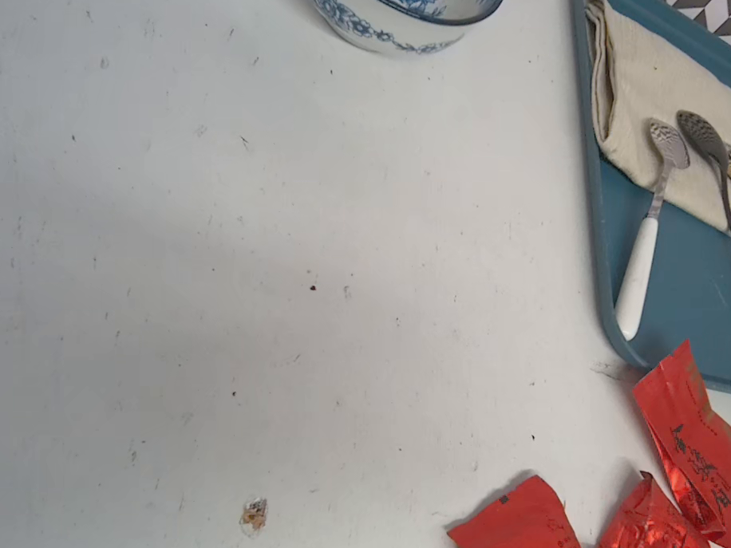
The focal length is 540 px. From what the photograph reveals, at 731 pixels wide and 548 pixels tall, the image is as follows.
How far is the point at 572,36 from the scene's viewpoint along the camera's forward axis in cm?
41.2

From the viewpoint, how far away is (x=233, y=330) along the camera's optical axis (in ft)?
0.746

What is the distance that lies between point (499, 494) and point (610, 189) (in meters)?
0.218

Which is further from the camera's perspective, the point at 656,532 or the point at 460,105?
the point at 460,105

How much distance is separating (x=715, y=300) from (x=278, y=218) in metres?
0.313

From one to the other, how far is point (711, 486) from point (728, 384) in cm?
7.9

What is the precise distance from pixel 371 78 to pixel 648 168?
206mm

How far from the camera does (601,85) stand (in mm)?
371

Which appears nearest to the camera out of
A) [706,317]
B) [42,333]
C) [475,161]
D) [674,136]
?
[42,333]

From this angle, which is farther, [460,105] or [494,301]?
[460,105]

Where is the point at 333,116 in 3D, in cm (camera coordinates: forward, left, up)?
(28.9, 1.4, 7.5)

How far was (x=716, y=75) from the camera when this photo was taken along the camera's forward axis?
47.1 centimetres

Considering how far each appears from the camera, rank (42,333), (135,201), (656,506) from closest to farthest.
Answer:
(42,333)
(135,201)
(656,506)

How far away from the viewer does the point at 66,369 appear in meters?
0.200

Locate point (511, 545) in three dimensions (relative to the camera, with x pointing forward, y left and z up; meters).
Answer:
(0.219, -0.064, -0.111)

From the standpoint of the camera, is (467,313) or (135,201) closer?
(135,201)

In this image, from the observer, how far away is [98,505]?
0.613 ft

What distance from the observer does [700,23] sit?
0.448 metres

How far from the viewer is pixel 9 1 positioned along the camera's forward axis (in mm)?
247

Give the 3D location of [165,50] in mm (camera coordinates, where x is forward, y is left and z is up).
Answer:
(266, 90, 94)

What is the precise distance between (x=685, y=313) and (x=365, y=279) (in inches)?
9.13

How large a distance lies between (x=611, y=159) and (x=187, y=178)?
0.267 m

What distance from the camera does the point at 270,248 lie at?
24.8cm
